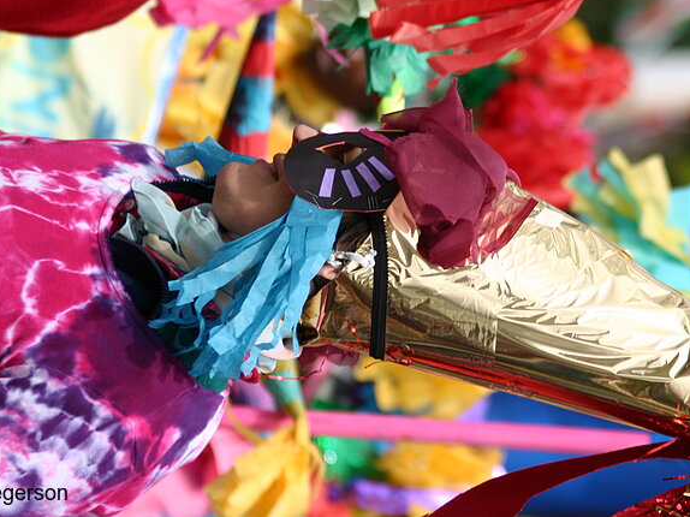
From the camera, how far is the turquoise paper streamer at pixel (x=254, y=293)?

117.0 cm

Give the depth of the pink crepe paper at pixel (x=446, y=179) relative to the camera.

117.4 cm

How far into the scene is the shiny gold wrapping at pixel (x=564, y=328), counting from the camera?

119.9 cm

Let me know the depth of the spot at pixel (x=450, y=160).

118.5 cm

